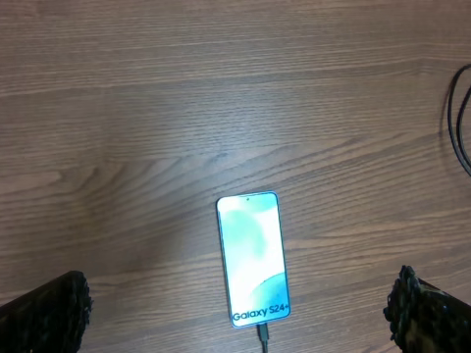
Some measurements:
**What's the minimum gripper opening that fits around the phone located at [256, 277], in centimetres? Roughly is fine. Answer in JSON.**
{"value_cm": 7}

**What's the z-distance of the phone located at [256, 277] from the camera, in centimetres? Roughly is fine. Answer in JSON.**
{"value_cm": 39}

